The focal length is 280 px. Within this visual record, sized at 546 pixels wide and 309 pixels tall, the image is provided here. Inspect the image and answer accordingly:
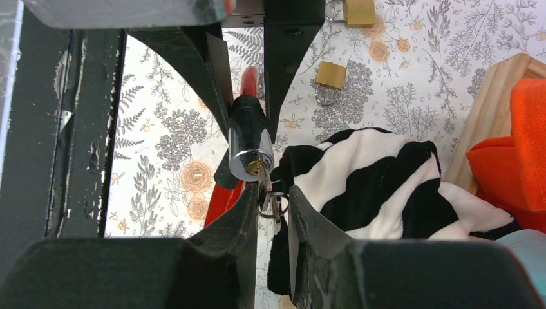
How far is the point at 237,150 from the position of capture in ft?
0.48

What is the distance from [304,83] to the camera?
38.5cm

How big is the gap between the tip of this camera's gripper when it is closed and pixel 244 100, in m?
0.07

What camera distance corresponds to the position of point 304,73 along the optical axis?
0.39m

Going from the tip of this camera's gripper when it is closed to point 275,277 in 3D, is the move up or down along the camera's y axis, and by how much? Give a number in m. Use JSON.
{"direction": "down", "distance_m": 0.133}

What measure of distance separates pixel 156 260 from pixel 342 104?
38.1 cm

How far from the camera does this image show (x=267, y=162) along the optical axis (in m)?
0.15

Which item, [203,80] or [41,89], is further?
[41,89]

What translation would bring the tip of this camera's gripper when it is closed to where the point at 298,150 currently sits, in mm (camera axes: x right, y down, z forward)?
(28, -26, 182)

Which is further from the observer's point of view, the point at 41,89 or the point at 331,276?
the point at 41,89

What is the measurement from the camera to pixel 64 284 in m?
0.03

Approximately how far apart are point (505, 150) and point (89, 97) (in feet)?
1.58

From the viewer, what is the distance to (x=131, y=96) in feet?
1.19

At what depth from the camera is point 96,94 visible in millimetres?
359

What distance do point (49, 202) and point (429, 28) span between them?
56.9cm

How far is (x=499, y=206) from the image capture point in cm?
30.3

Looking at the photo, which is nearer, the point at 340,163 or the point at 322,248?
the point at 322,248

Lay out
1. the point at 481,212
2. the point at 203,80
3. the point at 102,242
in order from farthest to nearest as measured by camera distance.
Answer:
the point at 481,212 > the point at 203,80 > the point at 102,242

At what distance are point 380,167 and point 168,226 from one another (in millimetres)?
268

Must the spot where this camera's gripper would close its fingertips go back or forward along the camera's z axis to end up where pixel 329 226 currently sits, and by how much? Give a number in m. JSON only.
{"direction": "back", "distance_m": 0.061}

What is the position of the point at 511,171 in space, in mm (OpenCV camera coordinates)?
(229, 14, 267)

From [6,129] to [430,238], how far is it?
509 millimetres

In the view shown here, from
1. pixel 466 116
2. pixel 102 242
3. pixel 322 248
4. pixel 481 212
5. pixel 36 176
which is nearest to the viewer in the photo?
pixel 102 242

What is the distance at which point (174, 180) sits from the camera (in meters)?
0.36

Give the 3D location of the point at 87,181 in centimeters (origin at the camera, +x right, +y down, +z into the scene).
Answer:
(-23.9, 3.0, 35.1)

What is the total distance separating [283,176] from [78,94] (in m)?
0.29

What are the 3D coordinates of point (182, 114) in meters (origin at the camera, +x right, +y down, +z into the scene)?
(-0.123, -0.057, 0.368)
